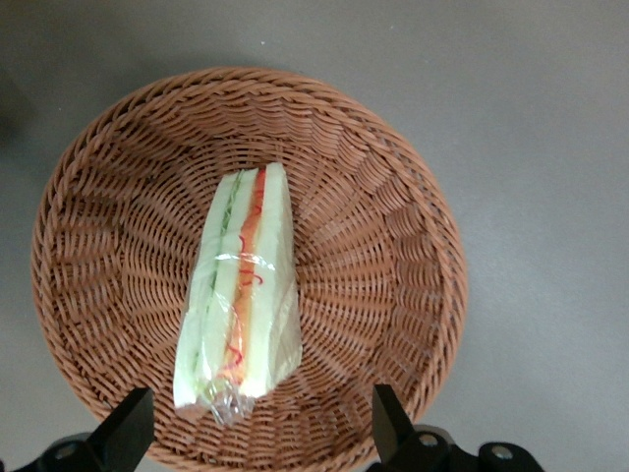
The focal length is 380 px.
Say the depth of the sandwich located at (241, 295). Report lengths in cm. A rough figure will do. Return JSON.
=> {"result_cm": 20}
Camera-to-surface at (289, 268) range? Report lengths in cm. A rough figure will do. Return JSON.
=> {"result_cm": 24}
Between the sandwich located at (241, 295) and the basket located at (402, 247), how far is it? Report lengths in cm. A rough figure will do. Return JSON.
=> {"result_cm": 12}
Is it the basket located at (402, 247) or the surface at (217, 400) that's farther from the camera? Return JSON.
=> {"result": "basket located at (402, 247)"}
